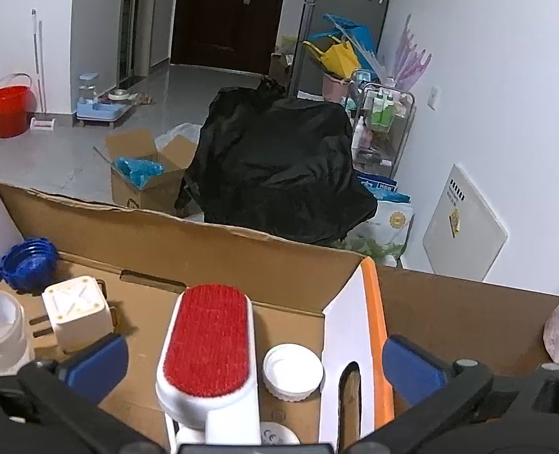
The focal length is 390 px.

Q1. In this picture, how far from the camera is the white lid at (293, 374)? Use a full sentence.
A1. The scene depth at the white lid at (293, 374) is 0.8 ft.

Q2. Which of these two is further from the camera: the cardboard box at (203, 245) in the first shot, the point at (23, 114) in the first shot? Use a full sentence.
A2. Of the two, the cardboard box at (203, 245) in the first shot and the point at (23, 114) in the first shot, the farther is the point at (23, 114) in the first shot.

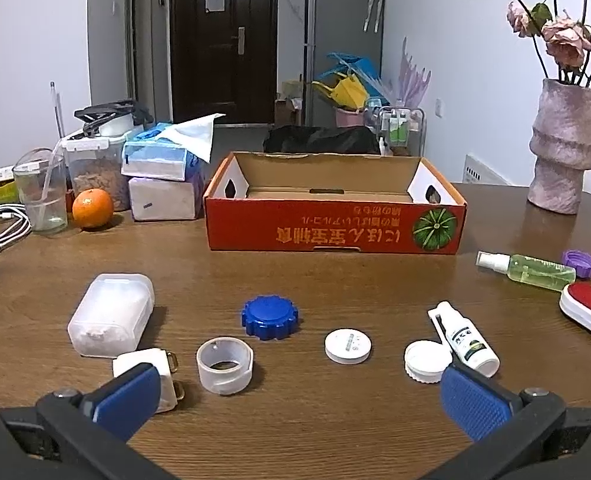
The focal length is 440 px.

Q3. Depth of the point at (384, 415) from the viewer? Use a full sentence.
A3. Judging by eye, the point at (384, 415) is 1.0 ft from the camera.

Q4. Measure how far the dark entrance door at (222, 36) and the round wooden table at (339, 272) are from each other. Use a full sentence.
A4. The estimated distance from the round wooden table at (339, 272) to the dark entrance door at (222, 36) is 14.9 ft.

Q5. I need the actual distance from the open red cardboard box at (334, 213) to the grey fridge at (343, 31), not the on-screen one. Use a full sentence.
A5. The open red cardboard box at (334, 213) and the grey fridge at (343, 31) are 9.2 ft apart.

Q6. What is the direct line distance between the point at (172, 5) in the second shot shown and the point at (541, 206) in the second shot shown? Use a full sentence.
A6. Going straight from the point at (172, 5) in the second shot shown to the point at (541, 206) in the second shot shown covers 15.1 ft.

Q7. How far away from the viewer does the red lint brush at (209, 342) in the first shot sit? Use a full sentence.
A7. From the lens, the red lint brush at (209, 342) in the first shot is about 0.7 ft away.

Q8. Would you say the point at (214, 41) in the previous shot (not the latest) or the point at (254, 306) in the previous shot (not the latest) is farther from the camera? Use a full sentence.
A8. Comparing the point at (254, 306) in the previous shot (not the latest) and the point at (214, 41) in the previous shot (not the latest), the more distant object is the point at (214, 41) in the previous shot (not the latest).

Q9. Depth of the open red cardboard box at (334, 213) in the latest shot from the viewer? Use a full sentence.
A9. Judging by eye, the open red cardboard box at (334, 213) in the latest shot is 1.7 ft from the camera.

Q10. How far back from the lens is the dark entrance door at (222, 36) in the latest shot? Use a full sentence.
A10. From the lens, the dark entrance door at (222, 36) in the latest shot is about 14.3 ft away.

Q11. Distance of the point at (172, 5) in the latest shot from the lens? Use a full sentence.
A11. The range from the camera to the point at (172, 5) in the latest shot is 13.7 ft.

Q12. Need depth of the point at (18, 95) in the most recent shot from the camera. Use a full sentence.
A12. The distance from the camera to the point at (18, 95) in the most recent shot comes out to 7.9 ft.

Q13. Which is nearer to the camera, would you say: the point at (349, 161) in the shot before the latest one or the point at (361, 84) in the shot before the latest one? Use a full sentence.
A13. Of the two, the point at (349, 161) in the shot before the latest one and the point at (361, 84) in the shot before the latest one, the one nearest the camera is the point at (349, 161) in the shot before the latest one.

